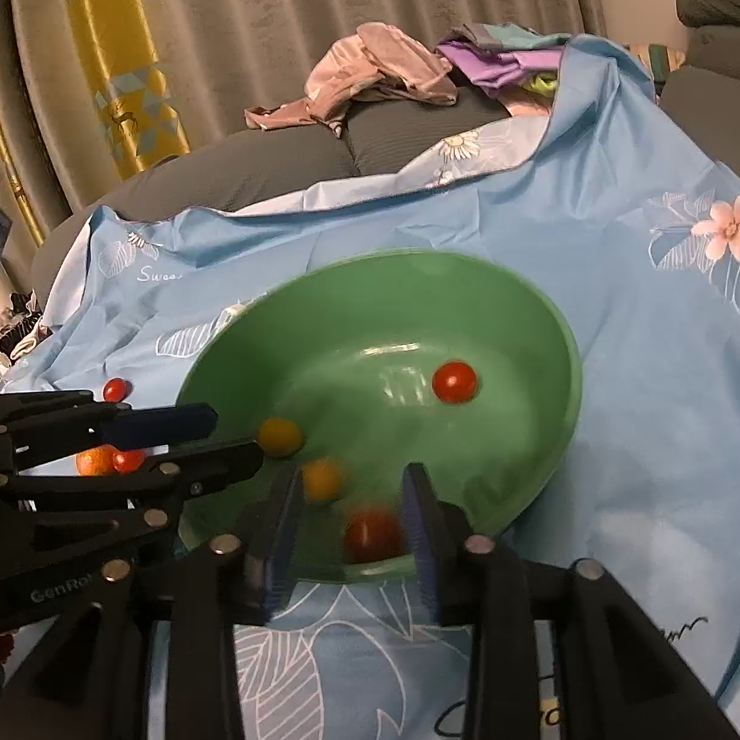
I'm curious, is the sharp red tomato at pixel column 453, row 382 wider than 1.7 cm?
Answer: Yes
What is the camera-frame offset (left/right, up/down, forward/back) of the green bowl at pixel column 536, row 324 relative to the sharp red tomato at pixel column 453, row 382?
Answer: Right: 3.4 cm; up: 3.0 cm; back: 5.0 cm
